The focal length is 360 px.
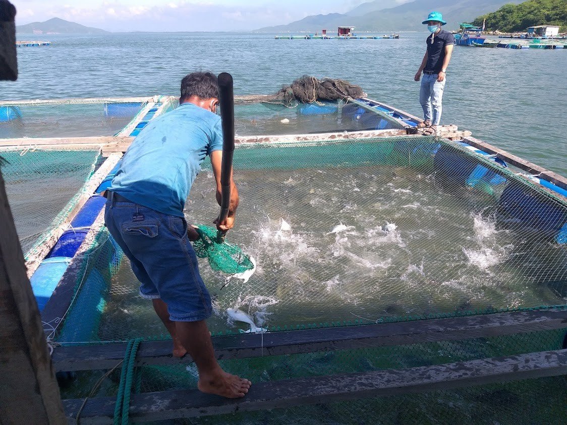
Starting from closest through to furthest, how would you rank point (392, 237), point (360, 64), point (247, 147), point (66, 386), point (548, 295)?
point (66, 386) < point (548, 295) < point (392, 237) < point (247, 147) < point (360, 64)

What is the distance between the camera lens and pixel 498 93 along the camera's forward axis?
50.9ft

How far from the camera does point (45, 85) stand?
1756cm

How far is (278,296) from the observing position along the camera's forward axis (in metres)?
3.83

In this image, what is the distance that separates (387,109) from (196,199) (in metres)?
5.79

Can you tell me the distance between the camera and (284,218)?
5.20 meters

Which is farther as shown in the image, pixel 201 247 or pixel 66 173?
pixel 66 173

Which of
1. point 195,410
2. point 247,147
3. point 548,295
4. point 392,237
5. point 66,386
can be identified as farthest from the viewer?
point 247,147

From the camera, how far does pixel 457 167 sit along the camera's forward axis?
5.73m

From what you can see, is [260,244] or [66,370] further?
[260,244]

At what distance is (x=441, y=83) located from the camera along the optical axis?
6.37m

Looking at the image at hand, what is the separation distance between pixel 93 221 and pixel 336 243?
9.54 feet

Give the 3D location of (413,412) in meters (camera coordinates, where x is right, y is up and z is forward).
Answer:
(0.95, -1.46, 2.65)

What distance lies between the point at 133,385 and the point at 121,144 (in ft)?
14.9

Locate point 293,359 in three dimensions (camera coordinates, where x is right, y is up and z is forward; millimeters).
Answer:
(82, -1228, 3039)

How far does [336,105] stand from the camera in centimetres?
1083

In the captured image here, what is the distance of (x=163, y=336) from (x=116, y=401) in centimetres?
138

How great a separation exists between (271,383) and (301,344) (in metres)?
0.27

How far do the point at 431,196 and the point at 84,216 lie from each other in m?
4.82

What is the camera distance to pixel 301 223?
5.17m

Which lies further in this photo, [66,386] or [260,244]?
[260,244]

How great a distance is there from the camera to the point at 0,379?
0.89 m

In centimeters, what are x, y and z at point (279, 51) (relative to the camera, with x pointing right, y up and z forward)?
(-49, 1838, 4147)
